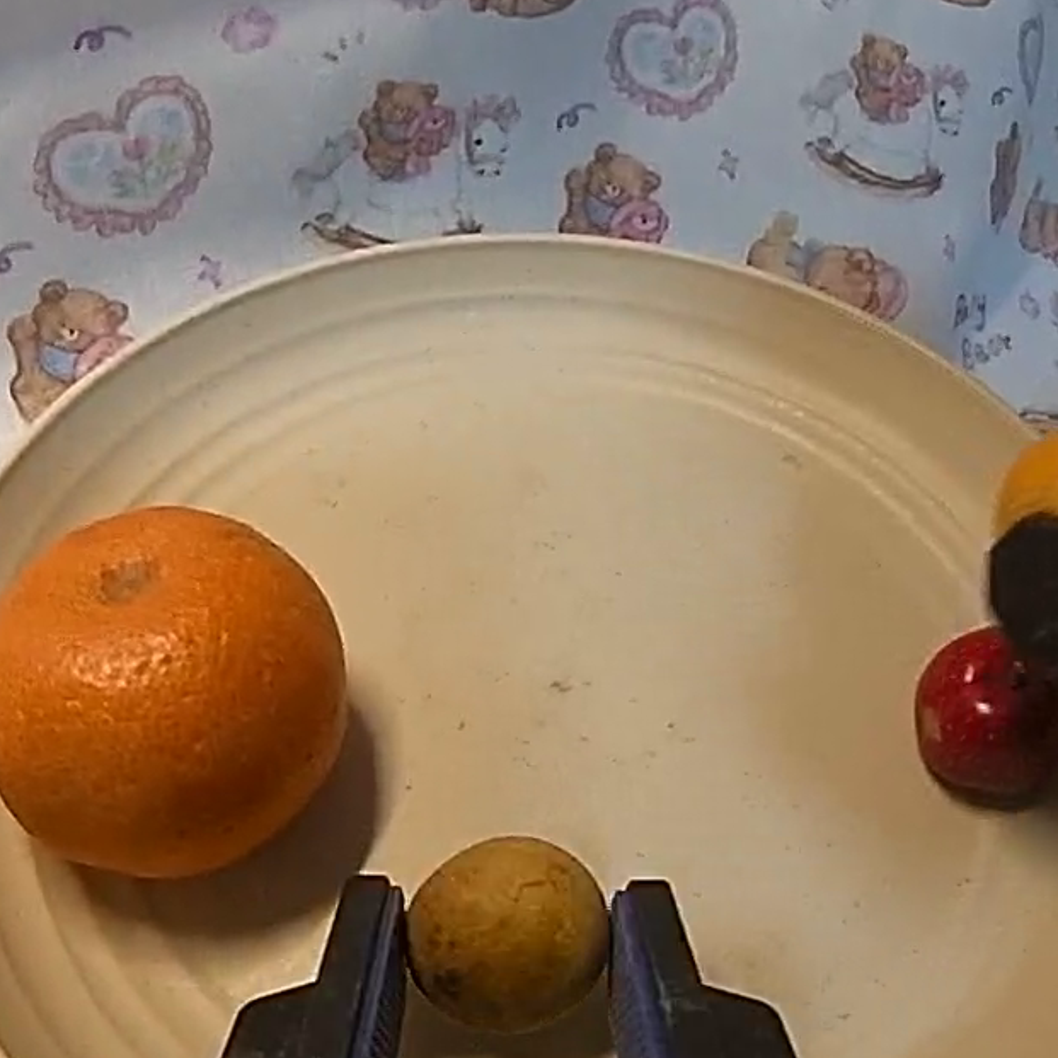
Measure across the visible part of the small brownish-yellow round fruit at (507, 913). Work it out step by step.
Actual size ≈ 2.3 cm
Endpoints: (507, 835), (507, 1036)
Apparent size = 1036 − 835 = 201 px
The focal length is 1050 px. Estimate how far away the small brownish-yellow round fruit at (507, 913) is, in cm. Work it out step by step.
Distance = focal length × actual size / apparent size = 1050 × 2.3 / 201 = 12.0 cm
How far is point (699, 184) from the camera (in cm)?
24.1
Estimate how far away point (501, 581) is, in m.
0.174
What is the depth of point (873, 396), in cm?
19.2
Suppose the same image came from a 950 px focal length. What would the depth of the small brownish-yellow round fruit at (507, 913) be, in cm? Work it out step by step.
Distance = focal length × actual size / apparent size = 950 × 2.3 / 201 = 10.9 cm
